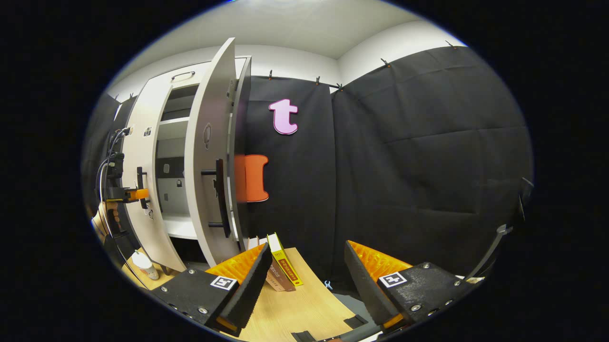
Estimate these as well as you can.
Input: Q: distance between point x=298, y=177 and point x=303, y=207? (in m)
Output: 0.241 meters
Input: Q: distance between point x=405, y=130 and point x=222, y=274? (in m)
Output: 0.909 meters
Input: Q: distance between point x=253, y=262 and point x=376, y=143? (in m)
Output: 0.945 meters
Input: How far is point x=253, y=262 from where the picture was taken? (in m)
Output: 0.102 meters
